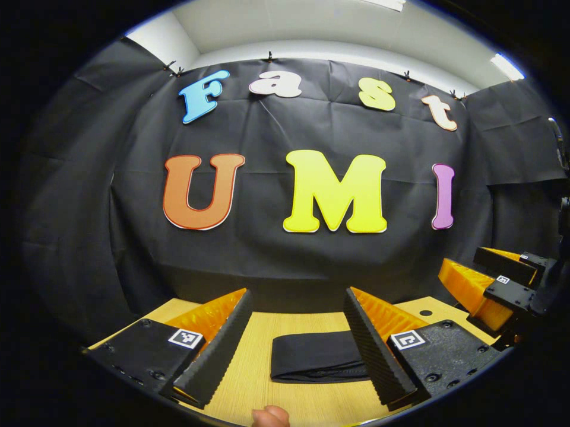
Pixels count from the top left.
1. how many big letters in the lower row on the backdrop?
Three
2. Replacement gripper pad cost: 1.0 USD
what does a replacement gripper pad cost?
1.0 USD
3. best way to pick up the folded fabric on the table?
Pinch a folded edge and lift gently
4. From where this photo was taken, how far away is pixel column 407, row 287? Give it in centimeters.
It's roughly 50.2 cm from the lens.
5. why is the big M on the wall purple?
The M isn't purple, it's yellow-green.
